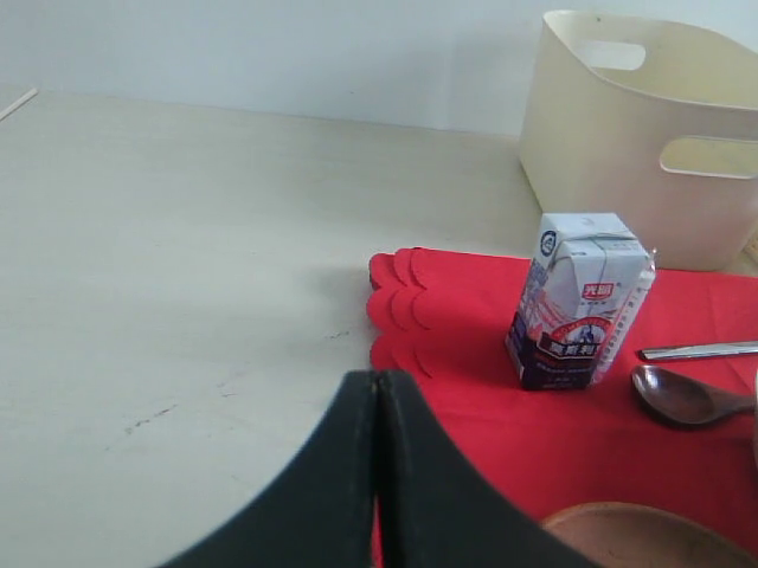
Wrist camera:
The real-world length of the milk carton comes to approximately 11cm.
The distance from the wooden plate @ (620, 535) to the milk carton @ (590, 269) is 13cm.
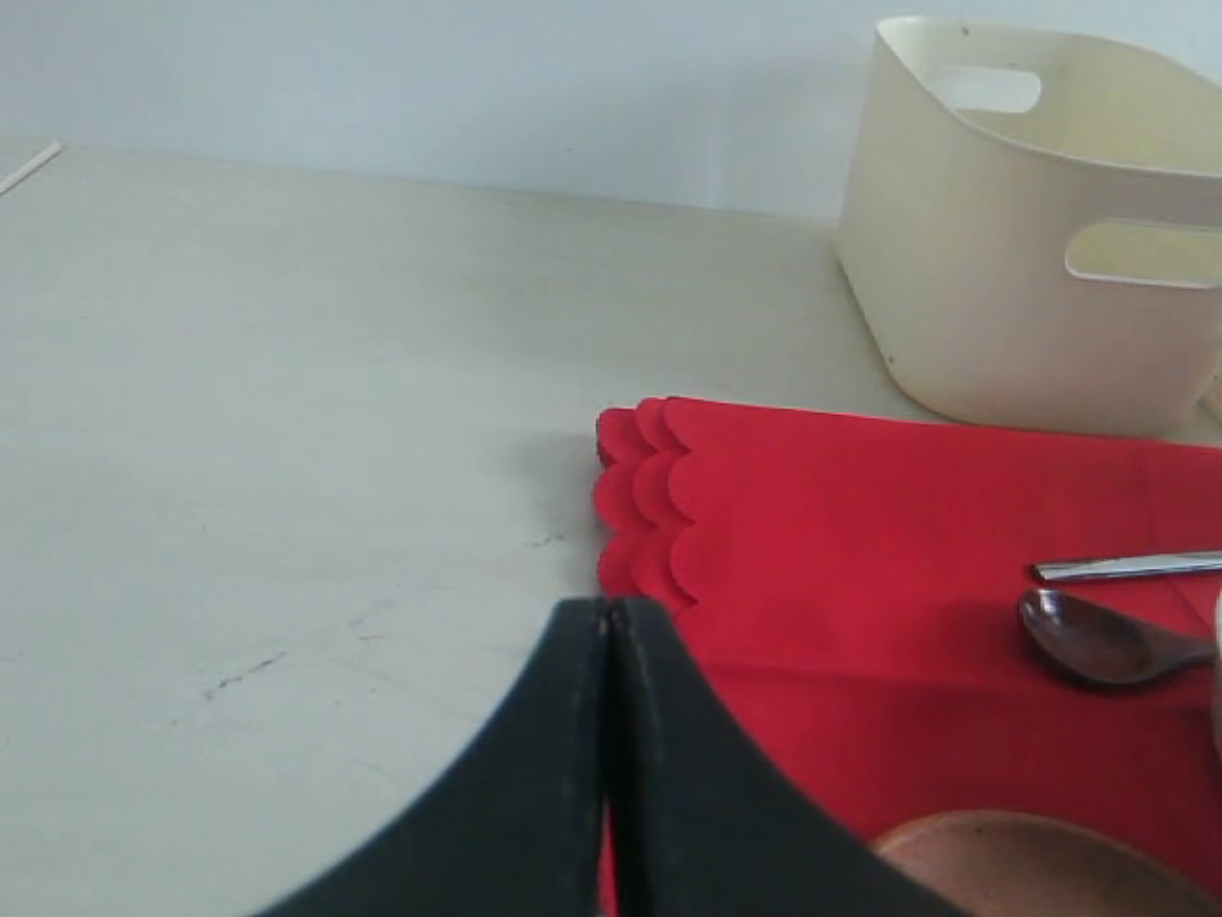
The real-world length of the spoon comes to approximately 6cm.
The distance from the tall cream plastic bin @ (1033, 253) to the plate @ (999, 864) is 25cm.
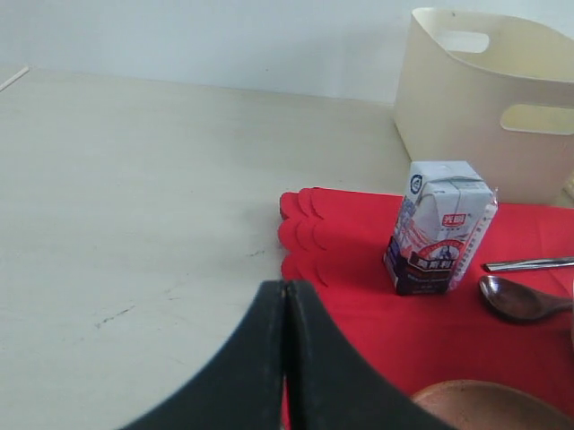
The distance from the spoon @ (515, 300) to the milk carton @ (447, 199) is 12cm.
